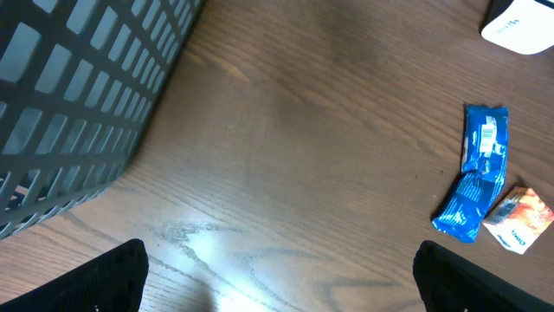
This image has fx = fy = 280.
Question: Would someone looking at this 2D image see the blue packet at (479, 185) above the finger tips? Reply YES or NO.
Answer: YES.

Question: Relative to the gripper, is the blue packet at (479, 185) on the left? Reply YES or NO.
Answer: NO.

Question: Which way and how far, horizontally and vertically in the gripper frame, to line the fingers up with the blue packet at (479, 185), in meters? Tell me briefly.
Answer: Go 0.268 m right and 0.126 m down.

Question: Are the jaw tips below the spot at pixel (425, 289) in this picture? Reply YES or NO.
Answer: NO.

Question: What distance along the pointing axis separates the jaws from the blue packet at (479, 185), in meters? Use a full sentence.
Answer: Along where the gripper points, the separation between its tips and the blue packet at (479, 185) is 0.245 m.

